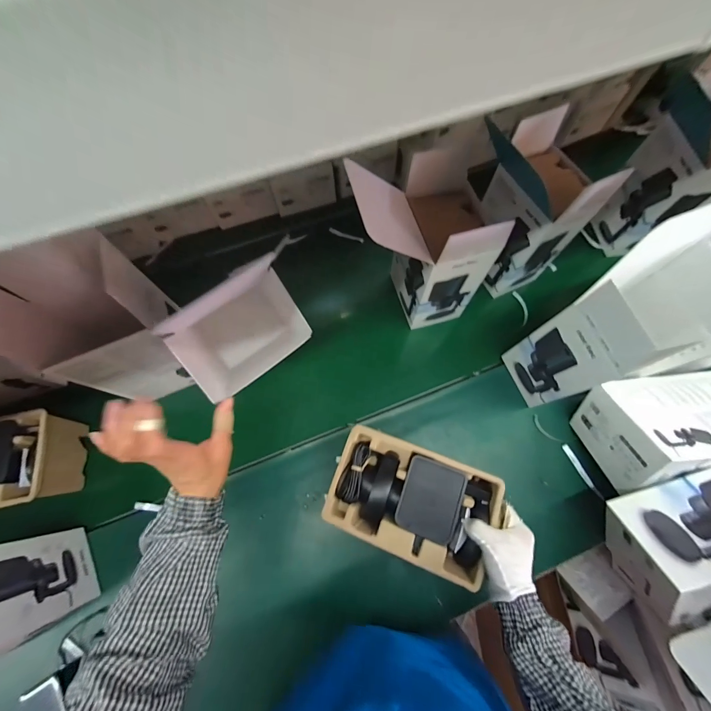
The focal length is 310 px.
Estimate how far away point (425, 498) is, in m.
0.418
